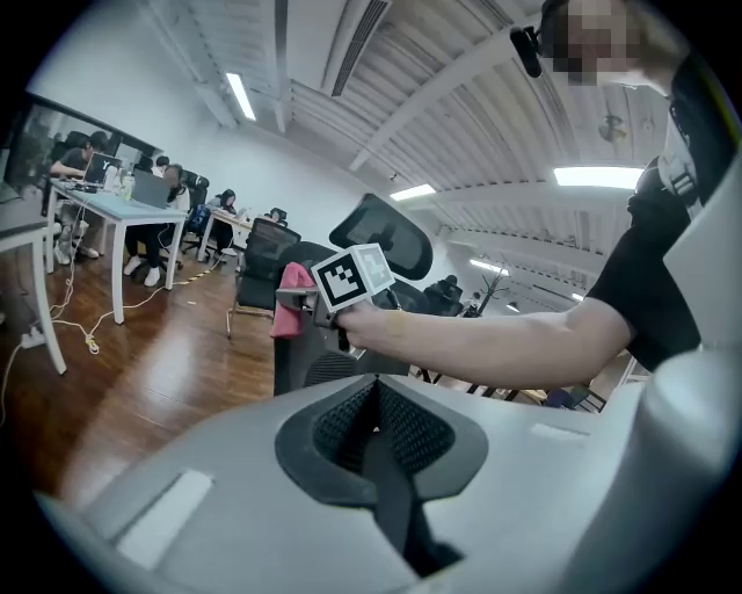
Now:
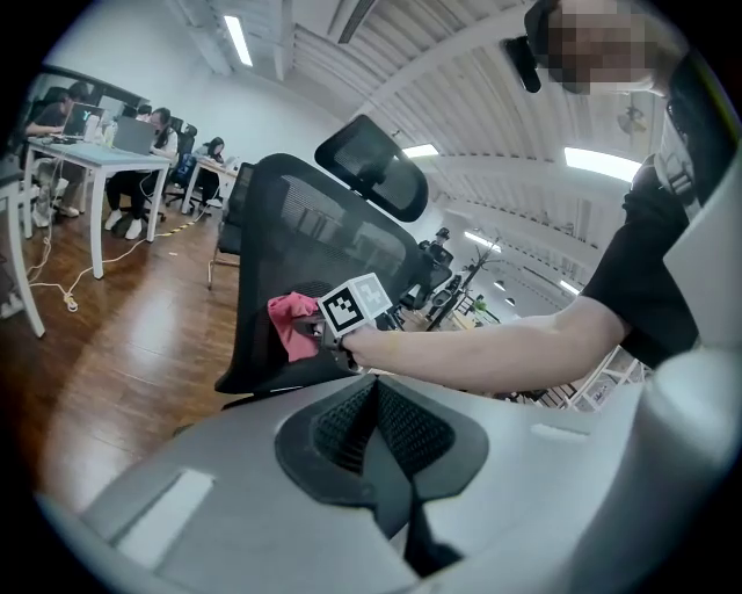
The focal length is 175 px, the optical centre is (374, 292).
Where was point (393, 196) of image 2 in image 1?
[401, 260]
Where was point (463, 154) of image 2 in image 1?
[458, 188]
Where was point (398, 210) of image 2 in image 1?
[407, 270]
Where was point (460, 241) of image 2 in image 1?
[467, 270]
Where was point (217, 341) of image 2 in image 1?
[239, 391]
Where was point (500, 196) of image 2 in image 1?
[499, 221]
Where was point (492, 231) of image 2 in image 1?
[497, 255]
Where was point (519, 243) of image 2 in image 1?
[526, 262]
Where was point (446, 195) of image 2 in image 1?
[448, 227]
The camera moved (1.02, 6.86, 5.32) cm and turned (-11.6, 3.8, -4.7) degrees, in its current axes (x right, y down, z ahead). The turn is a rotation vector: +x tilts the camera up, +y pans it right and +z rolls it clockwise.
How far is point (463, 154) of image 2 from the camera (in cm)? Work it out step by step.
Same point in image 1: (458, 188)
Lens distortion: too large to triangulate
Estimated depth ≈ 233.1 cm
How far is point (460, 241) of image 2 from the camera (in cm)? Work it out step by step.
Same point in image 1: (467, 270)
Lens distortion: small
Corrected for the turn = (467, 270) rotated by (11.6, -3.8, 4.7) degrees = (459, 241)
Disparity in x = 459 − 460 = -1 px, too small to triangulate
Estimated depth ≈ 444.8 cm
